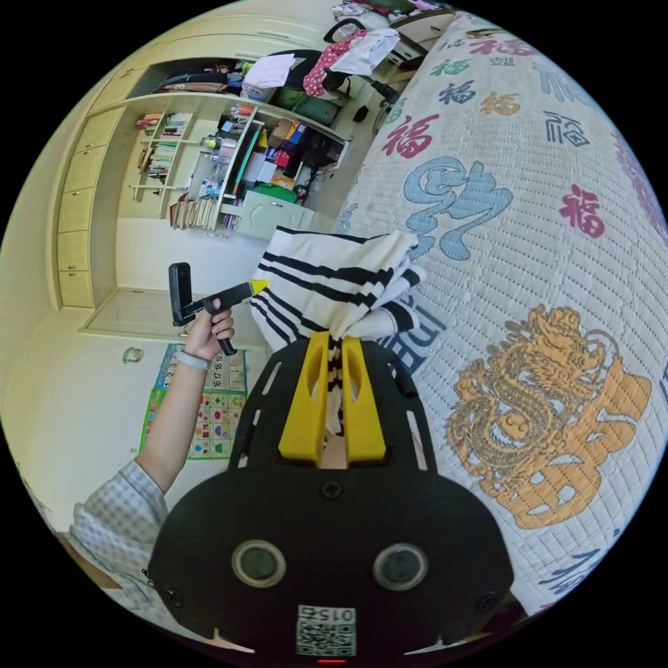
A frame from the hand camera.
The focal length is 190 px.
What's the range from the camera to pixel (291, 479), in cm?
4.6 cm
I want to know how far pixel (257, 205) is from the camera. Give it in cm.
131.7 cm
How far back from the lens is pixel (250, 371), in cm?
142.0 cm
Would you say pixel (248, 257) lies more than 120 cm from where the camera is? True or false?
True
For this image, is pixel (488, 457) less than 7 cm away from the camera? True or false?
False
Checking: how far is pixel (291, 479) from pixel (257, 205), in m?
1.819 m
